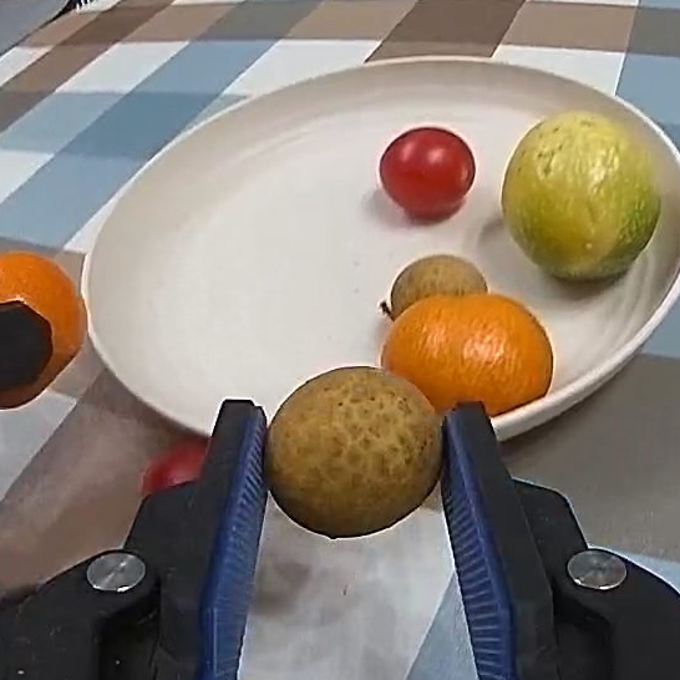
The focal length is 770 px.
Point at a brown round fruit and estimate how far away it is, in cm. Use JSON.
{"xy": [354, 466], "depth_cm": 10.3}
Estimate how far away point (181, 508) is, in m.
0.092
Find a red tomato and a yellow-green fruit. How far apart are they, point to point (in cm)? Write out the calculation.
Red tomato: at (427, 170), depth ≈ 25.2 cm
Yellow-green fruit: at (580, 194), depth ≈ 20.2 cm
Gap in the image plane ≈ 3.9 cm
Depth gap = 25.2 - 20.2 = 5.0 cm
Total distance = √(gap in the image plane² + depth gap²) = √(3.9² + 5.0²) = 6.3 cm
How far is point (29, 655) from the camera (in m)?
0.062
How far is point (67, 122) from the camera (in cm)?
40.8
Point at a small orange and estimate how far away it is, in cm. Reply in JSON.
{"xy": [468, 355], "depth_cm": 16.8}
